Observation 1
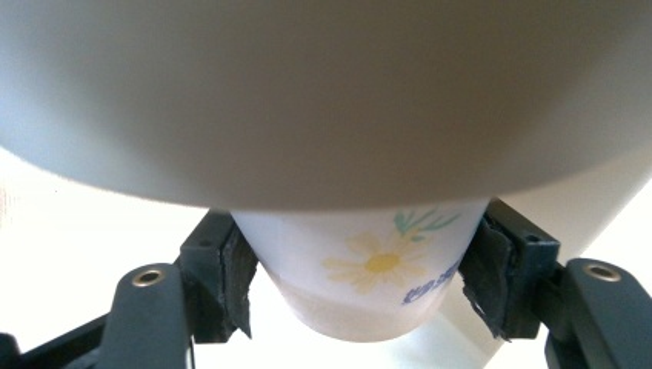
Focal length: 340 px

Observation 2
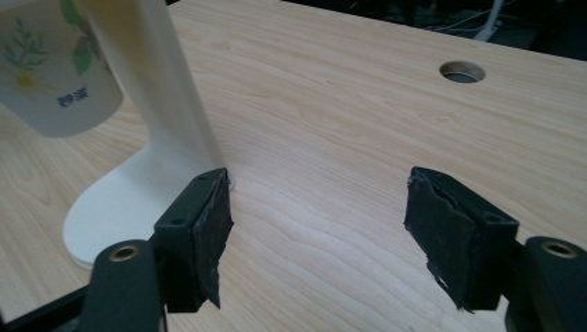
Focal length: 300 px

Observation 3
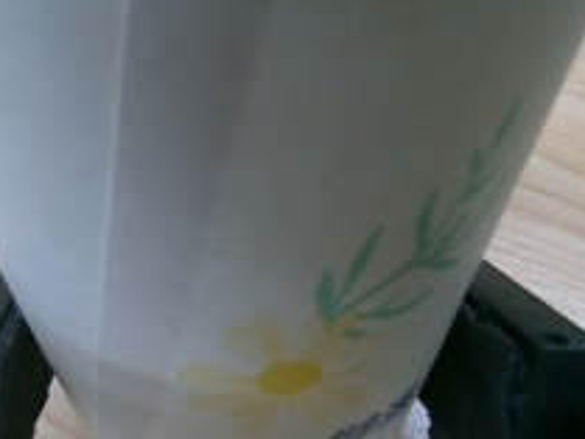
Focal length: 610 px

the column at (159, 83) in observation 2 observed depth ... 195mm.
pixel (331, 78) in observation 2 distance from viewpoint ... 369mm.
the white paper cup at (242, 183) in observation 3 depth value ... 43mm.
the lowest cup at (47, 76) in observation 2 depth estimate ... 146mm.
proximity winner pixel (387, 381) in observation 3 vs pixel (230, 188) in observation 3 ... Pixel (230, 188) in observation 3.
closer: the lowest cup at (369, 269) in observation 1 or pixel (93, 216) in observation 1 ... The lowest cup at (369, 269) in observation 1.
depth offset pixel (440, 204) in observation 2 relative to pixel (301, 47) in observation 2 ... -348mm.
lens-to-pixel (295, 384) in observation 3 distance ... 62mm.
